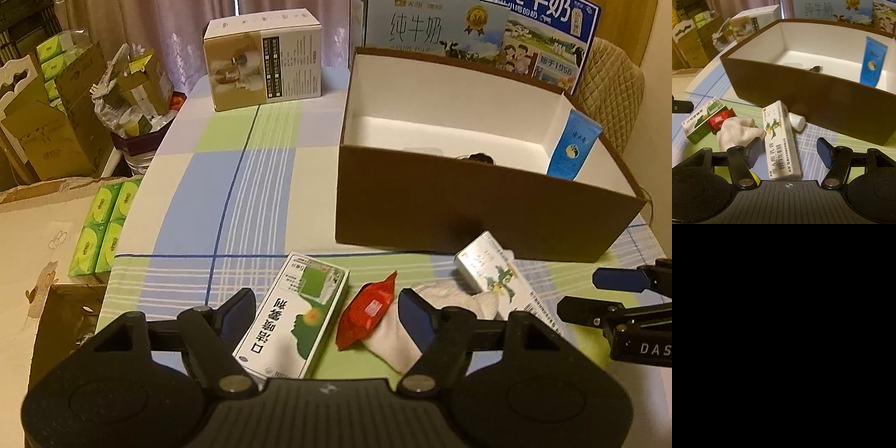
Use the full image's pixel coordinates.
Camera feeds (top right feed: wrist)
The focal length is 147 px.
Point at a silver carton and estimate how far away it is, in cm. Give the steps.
Pixel: (781, 142)
Opposite edges: (764, 142), (793, 137)
Size in the image = √((793 - 764)² + (142 - 137)²) = 29 px
Physical size ≈ 4.5 cm
Depth = focal length · physical size / size in the image = 147 · 4.5 / 29 = 22.8 cm
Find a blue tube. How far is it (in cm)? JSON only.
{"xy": [872, 62], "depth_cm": 21.9}
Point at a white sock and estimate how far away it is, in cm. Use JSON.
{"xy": [738, 129], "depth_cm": 21.2}
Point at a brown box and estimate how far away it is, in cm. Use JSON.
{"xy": [828, 107], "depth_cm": 21.4}
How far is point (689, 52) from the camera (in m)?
0.98
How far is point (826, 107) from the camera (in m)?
0.22
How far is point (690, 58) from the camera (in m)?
1.03
